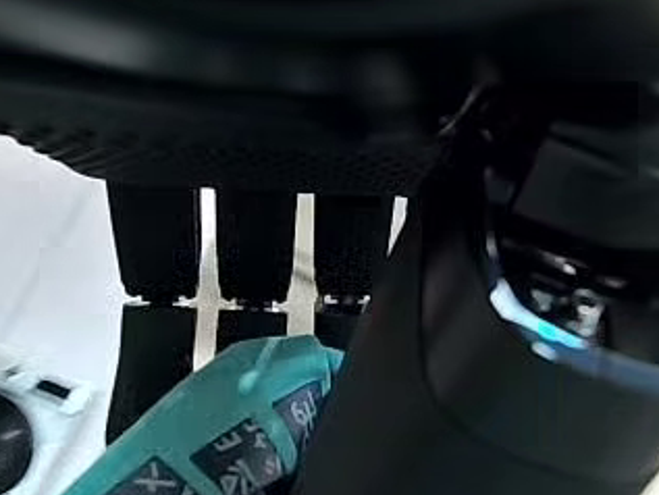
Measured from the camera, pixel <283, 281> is 0.146 m away.
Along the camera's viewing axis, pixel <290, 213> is 0.139 m out.
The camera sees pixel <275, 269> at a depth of 0.145 m.
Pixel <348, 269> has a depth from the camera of 0.142 m.
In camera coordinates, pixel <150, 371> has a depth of 0.132 m.
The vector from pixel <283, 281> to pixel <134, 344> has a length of 0.036 m.
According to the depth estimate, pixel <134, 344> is 0.133 m from the camera.
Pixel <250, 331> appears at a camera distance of 0.142 m.
